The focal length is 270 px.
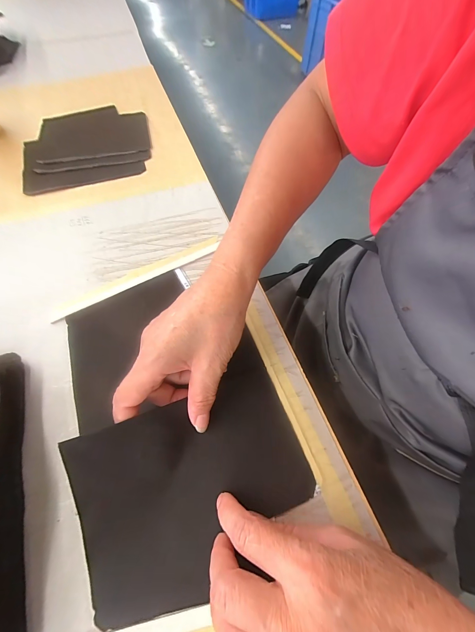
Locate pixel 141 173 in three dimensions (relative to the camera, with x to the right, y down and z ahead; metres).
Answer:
(-0.143, -0.212, 0.402)

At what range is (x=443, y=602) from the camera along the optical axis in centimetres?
13.8

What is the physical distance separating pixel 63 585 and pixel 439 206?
0.37 metres

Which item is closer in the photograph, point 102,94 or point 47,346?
point 47,346

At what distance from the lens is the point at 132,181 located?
39.6 centimetres

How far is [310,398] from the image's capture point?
249 millimetres

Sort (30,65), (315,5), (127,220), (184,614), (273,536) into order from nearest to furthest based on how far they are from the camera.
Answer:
(273,536) < (184,614) < (127,220) < (30,65) < (315,5)

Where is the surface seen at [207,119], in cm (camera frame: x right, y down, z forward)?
(-19.8, -128.6, 176.6)

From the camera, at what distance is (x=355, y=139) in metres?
0.23

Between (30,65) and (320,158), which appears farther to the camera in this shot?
(30,65)

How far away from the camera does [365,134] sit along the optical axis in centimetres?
22.0

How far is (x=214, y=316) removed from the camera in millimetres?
197

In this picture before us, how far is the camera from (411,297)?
21.4 centimetres

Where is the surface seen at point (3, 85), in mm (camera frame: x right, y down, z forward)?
(-454, -449, 526)

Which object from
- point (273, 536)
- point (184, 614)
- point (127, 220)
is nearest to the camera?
point (273, 536)

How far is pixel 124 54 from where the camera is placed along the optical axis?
67.7 centimetres

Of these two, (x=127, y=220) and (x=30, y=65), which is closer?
(x=127, y=220)

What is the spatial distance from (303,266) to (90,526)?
469mm

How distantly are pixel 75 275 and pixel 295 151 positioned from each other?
0.889 feet

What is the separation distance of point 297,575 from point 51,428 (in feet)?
0.72

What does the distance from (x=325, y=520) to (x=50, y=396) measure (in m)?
0.26

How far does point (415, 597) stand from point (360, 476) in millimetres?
192

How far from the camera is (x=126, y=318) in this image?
11.50 inches
